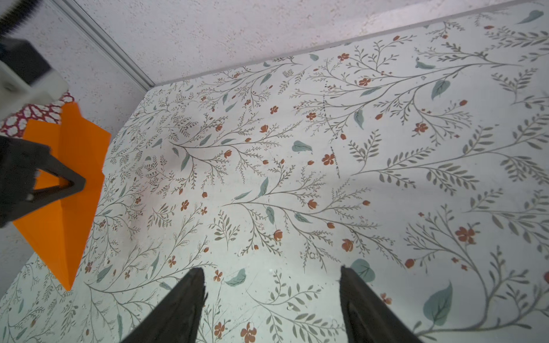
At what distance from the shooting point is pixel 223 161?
33.4 cm

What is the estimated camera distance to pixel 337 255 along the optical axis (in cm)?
20.2

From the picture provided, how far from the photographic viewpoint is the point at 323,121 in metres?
0.290

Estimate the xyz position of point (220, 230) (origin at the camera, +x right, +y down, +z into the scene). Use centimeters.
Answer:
(-7.5, 7.6, 27.1)

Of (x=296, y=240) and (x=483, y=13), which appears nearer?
(x=296, y=240)

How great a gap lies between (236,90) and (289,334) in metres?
0.398

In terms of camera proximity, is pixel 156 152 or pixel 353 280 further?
pixel 156 152

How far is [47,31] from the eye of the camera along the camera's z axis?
0.479 metres

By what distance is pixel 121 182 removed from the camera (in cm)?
43.2

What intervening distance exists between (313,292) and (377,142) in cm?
17.5

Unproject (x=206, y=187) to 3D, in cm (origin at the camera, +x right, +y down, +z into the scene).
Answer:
(-11.1, 2.4, 32.1)

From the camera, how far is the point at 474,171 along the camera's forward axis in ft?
0.620

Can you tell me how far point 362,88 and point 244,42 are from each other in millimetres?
318

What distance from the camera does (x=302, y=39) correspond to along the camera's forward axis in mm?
418

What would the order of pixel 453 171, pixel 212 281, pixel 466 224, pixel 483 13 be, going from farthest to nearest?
pixel 483 13 → pixel 212 281 → pixel 453 171 → pixel 466 224

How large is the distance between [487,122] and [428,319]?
0.191 meters

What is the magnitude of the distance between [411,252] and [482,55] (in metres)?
0.247

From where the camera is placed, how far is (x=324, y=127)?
0.282m

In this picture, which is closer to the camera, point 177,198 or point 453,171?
point 453,171

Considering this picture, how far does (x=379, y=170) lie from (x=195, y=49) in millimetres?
536

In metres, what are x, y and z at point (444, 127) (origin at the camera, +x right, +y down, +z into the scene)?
(0.188, -0.045, 0.218)

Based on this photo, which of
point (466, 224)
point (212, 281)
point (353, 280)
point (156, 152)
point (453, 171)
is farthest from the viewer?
point (156, 152)

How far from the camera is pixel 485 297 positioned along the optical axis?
151 mm
